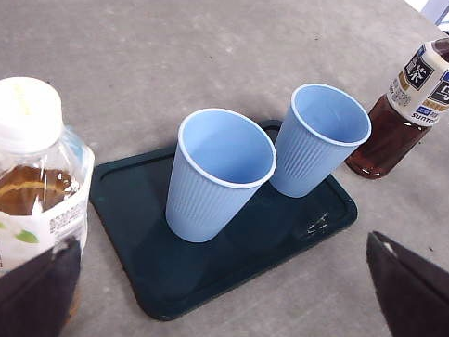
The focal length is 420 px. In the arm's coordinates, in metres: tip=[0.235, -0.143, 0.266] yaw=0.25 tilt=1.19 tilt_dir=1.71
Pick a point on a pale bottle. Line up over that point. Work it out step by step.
Pale bottle: pixel (21, 186)
Going straight down, the gripper lands: below the image
Offset right in the image ≈ -0.080 m
Offset up in the image ≈ 0.056 m
Image right, in the arm's axes = (cos(yaw), sin(yaw)) = (cos(0.25), sin(0.25)) = (0.969, 0.247)
Image up, in the arm's axes = (-sin(yaw), cos(yaw)) = (-0.247, 0.969)
Move = offset right · image right + offset up · image up = -0.080 · (0.969, 0.247) + 0.056 · (-0.247, 0.969) = (-0.091, 0.035) m
Target = tip + move = (0.235, -0.143) + (-0.091, 0.035) = (0.144, -0.108) m
Length of the move = √((-0.091)² + 0.035²) = 0.097 m
Already lined up (within 0.02 m)? 0.097 ≥ 0.02, so no
